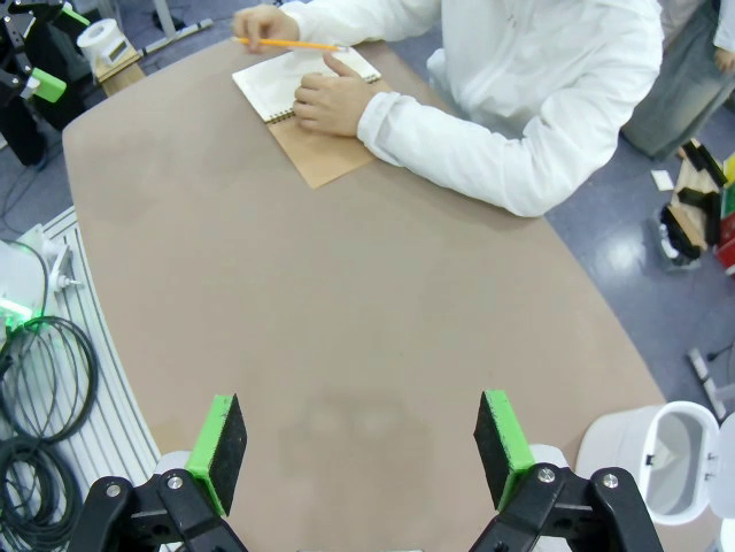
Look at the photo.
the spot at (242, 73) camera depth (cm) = 62
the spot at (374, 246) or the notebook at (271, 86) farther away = notebook at (271, 86)
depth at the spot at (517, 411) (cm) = 47
